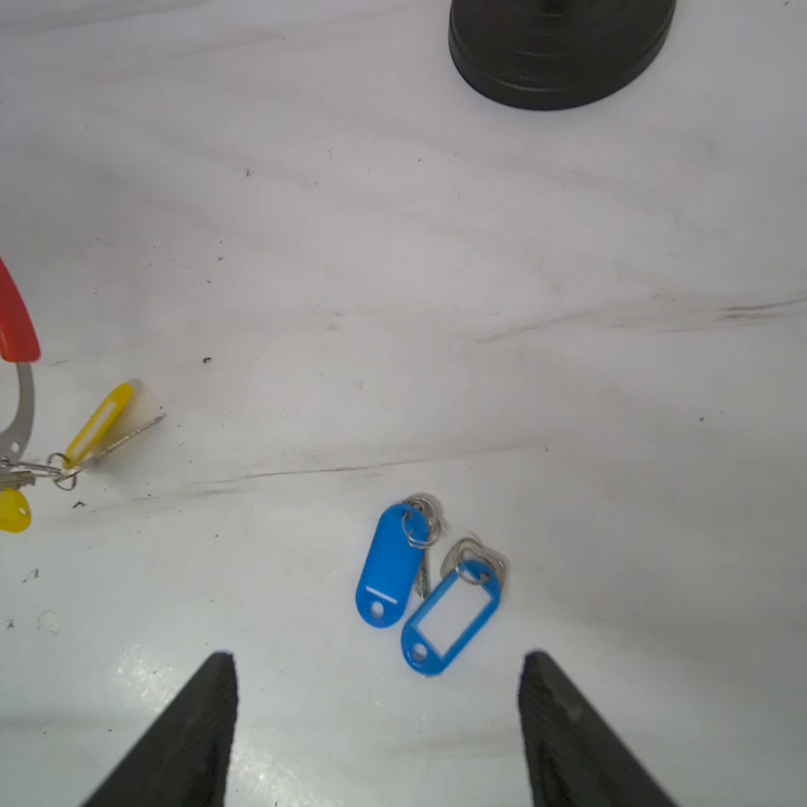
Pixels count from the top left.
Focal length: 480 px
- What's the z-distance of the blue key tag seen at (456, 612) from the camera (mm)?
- About 198 millimetres.
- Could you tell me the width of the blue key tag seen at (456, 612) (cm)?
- About 2.3 centimetres.
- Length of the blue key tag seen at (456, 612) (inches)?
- About 2.1 inches.
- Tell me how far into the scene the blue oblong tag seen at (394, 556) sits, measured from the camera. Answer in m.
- About 0.205 metres.
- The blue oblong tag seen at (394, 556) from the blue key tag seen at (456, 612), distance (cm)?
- About 3.3 centimetres.
